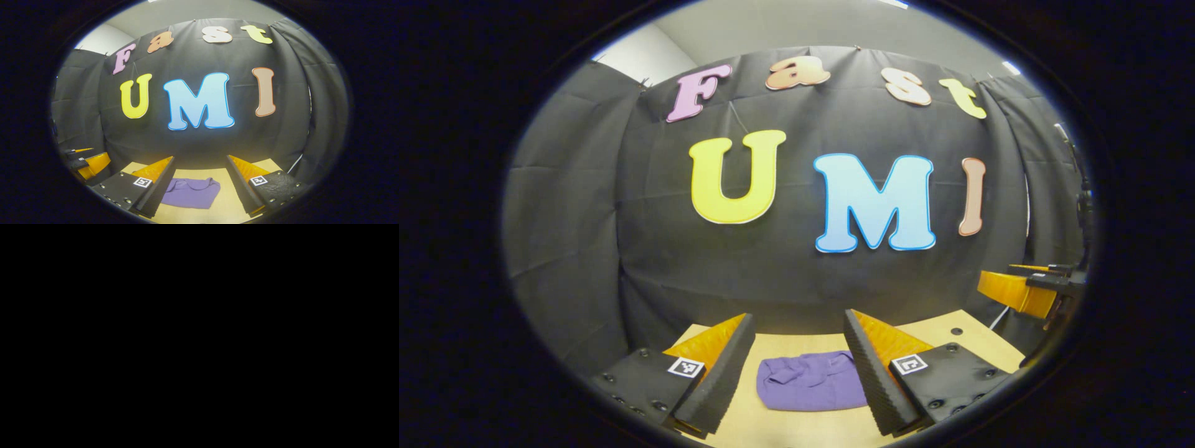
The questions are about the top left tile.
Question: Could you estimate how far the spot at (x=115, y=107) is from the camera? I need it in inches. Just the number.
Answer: 24.9

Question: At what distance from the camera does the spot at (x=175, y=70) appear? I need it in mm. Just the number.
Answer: 544

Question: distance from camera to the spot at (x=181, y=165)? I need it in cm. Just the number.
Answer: 61.7

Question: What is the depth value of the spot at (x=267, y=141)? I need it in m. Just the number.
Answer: 0.549

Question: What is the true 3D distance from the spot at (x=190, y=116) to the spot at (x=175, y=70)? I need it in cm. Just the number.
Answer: 33.1

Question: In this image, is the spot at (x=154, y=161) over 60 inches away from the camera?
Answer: nope

